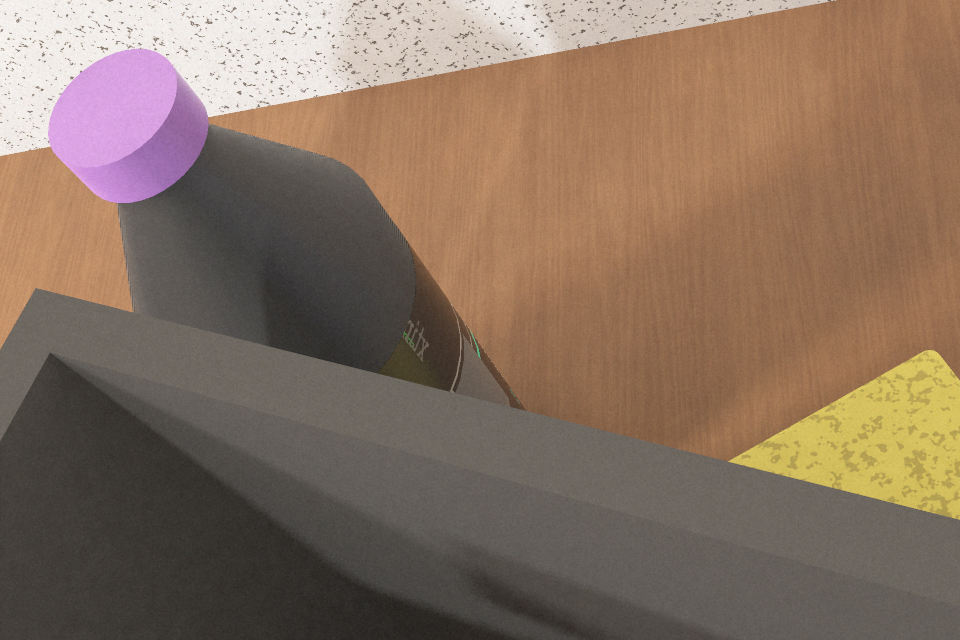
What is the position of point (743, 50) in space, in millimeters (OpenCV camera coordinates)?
(97, -99, 497)

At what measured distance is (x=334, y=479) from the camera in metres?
0.234

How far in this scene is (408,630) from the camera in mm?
367

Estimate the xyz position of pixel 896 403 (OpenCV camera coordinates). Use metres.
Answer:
(0.120, 0.024, 0.386)

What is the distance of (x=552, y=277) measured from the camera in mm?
476

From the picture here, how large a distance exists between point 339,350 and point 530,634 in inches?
3.06

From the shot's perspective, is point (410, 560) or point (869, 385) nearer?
point (410, 560)

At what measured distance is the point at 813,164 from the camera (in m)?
0.463

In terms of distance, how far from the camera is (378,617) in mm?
353

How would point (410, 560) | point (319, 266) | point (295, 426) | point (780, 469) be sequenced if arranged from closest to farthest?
point (295, 426)
point (410, 560)
point (319, 266)
point (780, 469)

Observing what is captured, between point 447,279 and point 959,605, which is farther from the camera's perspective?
point 447,279

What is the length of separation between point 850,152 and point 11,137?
0.359 meters

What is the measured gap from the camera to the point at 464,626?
32.3 cm

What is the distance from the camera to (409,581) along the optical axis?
297mm

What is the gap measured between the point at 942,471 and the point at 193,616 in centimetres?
21.0

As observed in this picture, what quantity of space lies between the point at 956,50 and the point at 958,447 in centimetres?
16.2

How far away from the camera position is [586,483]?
0.612 feet

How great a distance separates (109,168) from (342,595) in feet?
0.411

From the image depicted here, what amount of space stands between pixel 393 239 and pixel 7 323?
0.286 m

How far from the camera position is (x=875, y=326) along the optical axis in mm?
426

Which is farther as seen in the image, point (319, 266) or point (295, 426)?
point (319, 266)

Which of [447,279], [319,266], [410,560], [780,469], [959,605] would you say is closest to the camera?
[959,605]

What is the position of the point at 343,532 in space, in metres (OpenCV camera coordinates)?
(-0.028, 0.044, 0.275)
